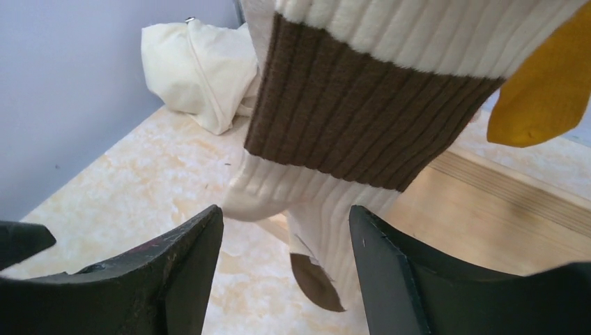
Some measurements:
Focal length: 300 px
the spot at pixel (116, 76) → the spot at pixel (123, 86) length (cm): 2.2
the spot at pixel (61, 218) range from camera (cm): 46.1
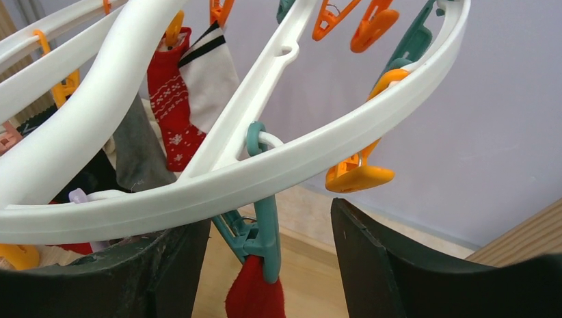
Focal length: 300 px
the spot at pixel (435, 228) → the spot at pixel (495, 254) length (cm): 49.2
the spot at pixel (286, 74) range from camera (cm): 58.6
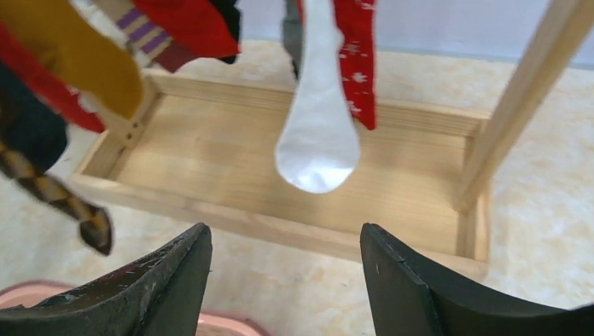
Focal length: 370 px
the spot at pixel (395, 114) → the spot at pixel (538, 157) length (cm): 20.9
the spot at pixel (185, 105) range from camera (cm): 64.8
